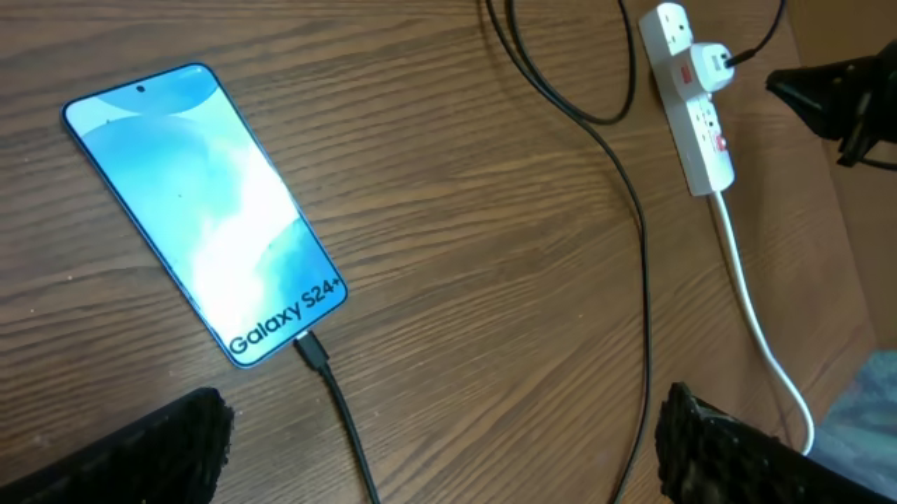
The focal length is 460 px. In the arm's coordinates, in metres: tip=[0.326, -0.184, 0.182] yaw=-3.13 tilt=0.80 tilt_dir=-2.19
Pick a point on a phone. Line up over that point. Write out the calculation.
Phone: pixel (203, 210)
Where the gripper would land: (269, 358)
Gap right in the image ≈ -0.041 m
Gap up in the image ≈ 0.078 m
Image right, in the arm's axes = (cos(yaw), sin(yaw)) = (cos(-3.13), sin(-3.13)) = (-1.000, -0.012)
Image up, in the arm's axes = (-sin(yaw), cos(yaw)) = (0.012, -1.000)
Move = gap right * image right + gap up * image up = -0.041 * (-1.000, -0.012) + 0.078 * (0.012, -1.000) = (0.042, -0.078) m
Goal = tip + move = (0.326, -0.184) + (0.042, -0.078) = (0.368, -0.262) m
Length of the move = sqrt(0.042^2 + (-0.078)^2) = 0.089 m
Lined up before the move (within 0.02 m)? 0.089 >= 0.02, so no
